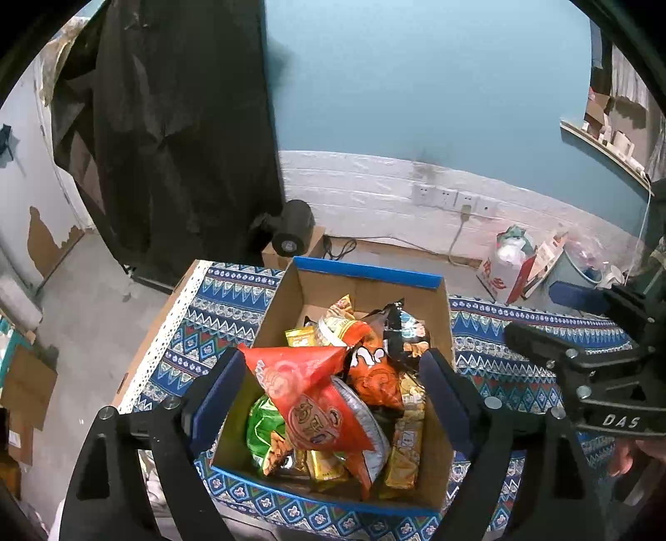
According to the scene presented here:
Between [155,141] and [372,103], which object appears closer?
[155,141]

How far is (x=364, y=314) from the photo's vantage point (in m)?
0.429

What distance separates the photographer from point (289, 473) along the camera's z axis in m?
0.247

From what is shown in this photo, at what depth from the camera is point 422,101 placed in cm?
61.0

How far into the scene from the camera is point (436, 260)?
3.381ft

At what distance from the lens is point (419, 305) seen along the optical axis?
15.17 inches

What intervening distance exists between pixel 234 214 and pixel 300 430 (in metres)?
0.658

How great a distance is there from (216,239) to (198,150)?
25.5 centimetres

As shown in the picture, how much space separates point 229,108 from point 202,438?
0.718 meters

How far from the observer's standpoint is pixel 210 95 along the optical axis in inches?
17.36

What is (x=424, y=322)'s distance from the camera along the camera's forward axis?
409 millimetres

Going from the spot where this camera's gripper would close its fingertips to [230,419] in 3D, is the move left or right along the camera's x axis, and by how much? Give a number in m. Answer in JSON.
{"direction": "left", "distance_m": 0.104}

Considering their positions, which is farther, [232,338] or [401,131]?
[401,131]

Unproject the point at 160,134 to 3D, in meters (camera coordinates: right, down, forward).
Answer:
(-0.344, -0.295, 0.368)

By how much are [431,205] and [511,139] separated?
0.406 meters

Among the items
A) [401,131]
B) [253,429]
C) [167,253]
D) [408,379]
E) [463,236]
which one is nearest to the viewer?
[253,429]

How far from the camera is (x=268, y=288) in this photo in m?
0.471

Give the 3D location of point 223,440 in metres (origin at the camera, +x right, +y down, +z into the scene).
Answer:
(-0.109, 0.162, 0.205)

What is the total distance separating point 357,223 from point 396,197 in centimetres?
19.8

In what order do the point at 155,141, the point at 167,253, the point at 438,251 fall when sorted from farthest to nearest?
the point at 438,251 > the point at 167,253 > the point at 155,141

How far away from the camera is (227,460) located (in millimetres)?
205

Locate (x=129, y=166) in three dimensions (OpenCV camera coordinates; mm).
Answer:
(-470, -265, 411)

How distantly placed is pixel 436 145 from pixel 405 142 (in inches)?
4.13

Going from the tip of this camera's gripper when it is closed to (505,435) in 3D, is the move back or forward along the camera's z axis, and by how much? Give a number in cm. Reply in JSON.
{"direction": "back", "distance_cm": 7.8}

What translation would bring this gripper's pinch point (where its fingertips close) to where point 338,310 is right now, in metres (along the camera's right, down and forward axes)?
(0.009, 0.004, 0.194)

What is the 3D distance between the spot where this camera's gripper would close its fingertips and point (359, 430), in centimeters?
14.5

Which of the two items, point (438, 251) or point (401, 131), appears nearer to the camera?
point (401, 131)
